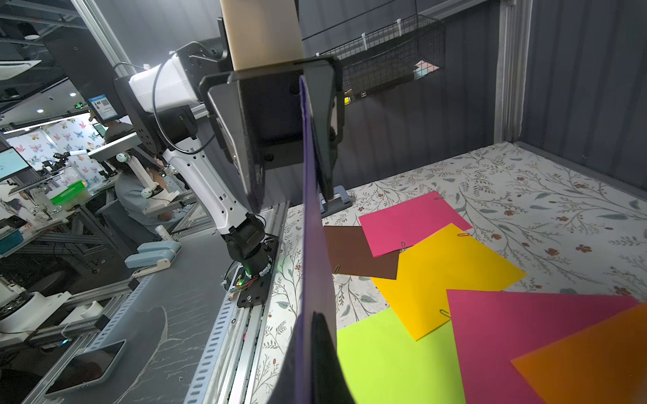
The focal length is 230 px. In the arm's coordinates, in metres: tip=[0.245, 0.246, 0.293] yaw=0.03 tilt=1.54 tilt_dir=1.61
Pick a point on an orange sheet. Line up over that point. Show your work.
Orange sheet: at (571, 366)
Going straight down, the gripper lands at: (315, 327)
Error right in the image ≈ 0.224 m
Error up in the image ≈ 0.087 m, ignoring height (the point only appears below the landing spot because of the viewpoint)
Image right, in the arm's axes = (cos(yaw), sin(yaw)) = (cos(0.03), sin(0.03)) = (1.000, 0.030)
Image up, in the arm's axes = (-sin(yaw), cos(yaw)) = (-0.030, 1.000)
Move = error right × image right + error up × image up = 0.224 × (1.000, 0.030) + 0.087 × (-0.030, 1.000) = (0.221, 0.094) m
Goal = tip + move = (0.245, 0.246) + (0.221, 0.094) = (0.466, 0.340) m
Length of the move = √(0.221² + 0.094²) = 0.240 m
Lined up already (within 0.02 m)? 0.240 ≥ 0.02, so no
